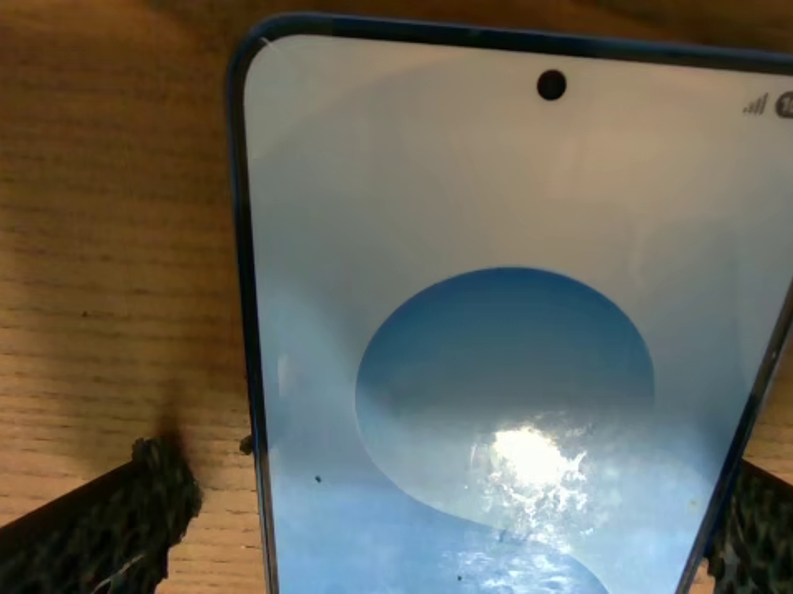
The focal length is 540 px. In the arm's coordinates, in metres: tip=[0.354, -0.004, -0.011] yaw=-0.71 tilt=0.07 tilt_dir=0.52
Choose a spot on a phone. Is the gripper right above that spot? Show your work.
Phone: pixel (539, 203)
Spot straight below the gripper: (435, 487)
Offset right in the image ≈ 0.013 m
Offset up in the image ≈ 0.052 m
Image right, in the arm's axes = (cos(yaw), sin(yaw)) = (cos(-0.71), sin(-0.71)) = (0.758, -0.652)
Image up, in the arm's axes = (-sin(yaw), cos(yaw)) = (0.652, 0.758)
Move = offset right * image right + offset up * image up = 0.013 * (0.758, -0.652) + 0.052 * (0.652, 0.758) = (0.044, 0.031) m
New position = tip + move = (0.354, -0.004) + (0.044, 0.031) = (0.398, 0.027) m
Distance to move = sqrt(0.044^2 + 0.031^2) = 0.054 m
Lined up (within 0.02 m)? 0.054 >= 0.02, so no
